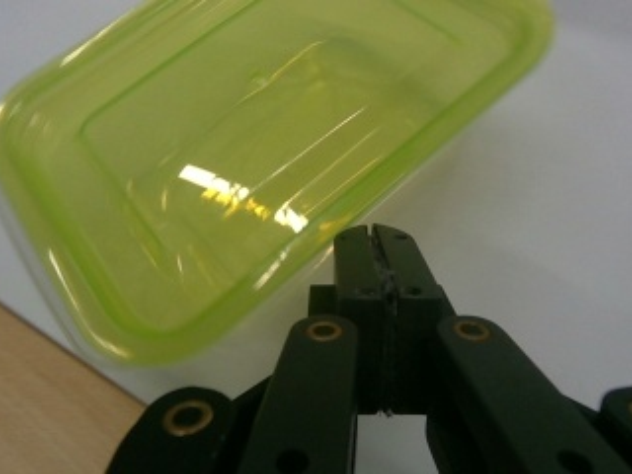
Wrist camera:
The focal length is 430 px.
Point (176, 326) vs point (392, 257): how much deeper into the scene is the first in centimetres? Leave out the unit. -> 5.9
farther from camera: point (461, 196) or point (376, 289)? -> point (461, 196)
What distance is point (455, 354) from the camera at in centimetres? Leave out the unit. -> 6.4
What's the distance from my viewpoint to point (407, 344) in centimetres? Leave out the unit. -> 7.6
How far is point (455, 30) from where the picture was taken in centimetres? Leave out the unit. -> 18.7
how far apart point (392, 257) and point (176, 326)
Give it in centimetres. Leave out the unit. -> 9.1
